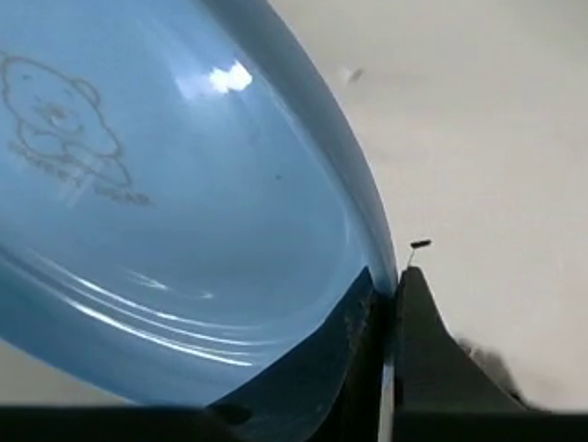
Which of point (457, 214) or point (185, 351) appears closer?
point (185, 351)

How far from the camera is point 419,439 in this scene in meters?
0.034

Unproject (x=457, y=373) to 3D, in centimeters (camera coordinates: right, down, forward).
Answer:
(2.0, 1.9, 8.7)

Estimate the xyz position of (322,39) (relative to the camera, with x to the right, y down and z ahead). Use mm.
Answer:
(19, -117, 461)

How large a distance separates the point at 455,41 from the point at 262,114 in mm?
265

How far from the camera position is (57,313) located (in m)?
0.230

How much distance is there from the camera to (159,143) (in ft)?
0.539

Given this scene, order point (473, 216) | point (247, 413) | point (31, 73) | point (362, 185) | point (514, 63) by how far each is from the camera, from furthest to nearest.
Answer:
point (473, 216) > point (514, 63) > point (31, 73) > point (362, 185) > point (247, 413)

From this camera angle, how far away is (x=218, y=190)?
166 mm

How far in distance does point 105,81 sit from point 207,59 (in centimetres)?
3.1

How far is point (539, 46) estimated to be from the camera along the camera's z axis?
1.102 feet

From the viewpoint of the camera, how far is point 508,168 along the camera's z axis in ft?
1.423

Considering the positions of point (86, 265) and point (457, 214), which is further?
point (457, 214)

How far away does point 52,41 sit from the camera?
154 mm

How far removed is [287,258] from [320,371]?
82 mm

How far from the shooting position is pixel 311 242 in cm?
16.2

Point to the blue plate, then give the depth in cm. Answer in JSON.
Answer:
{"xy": [59, 119], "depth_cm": 17.5}

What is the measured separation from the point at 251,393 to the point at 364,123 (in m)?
0.434
